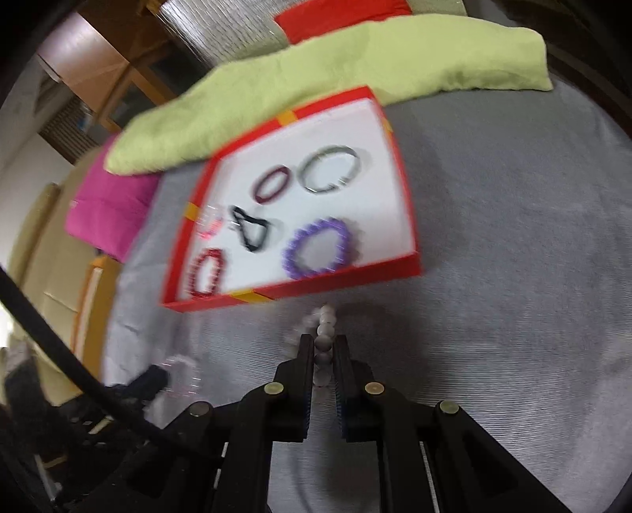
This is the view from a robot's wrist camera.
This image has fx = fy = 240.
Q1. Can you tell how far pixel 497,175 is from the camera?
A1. 152 millimeters

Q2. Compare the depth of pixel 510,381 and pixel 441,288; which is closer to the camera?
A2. Pixel 510,381

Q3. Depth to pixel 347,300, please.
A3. 167 millimeters

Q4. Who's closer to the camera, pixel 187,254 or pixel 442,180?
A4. Pixel 442,180

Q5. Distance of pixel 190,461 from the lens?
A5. 45 millimeters

